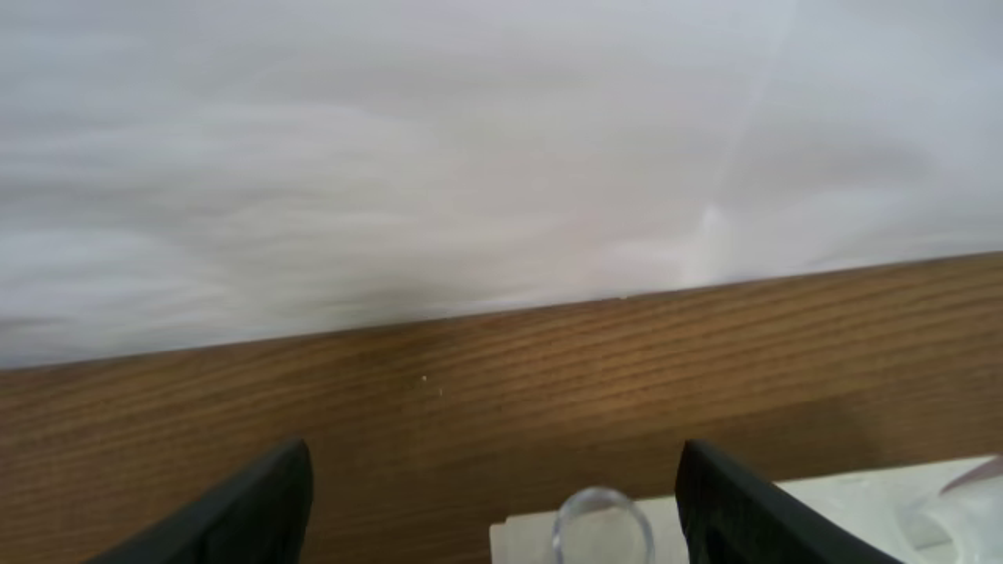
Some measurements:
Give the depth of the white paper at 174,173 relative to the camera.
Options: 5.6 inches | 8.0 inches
8.0 inches

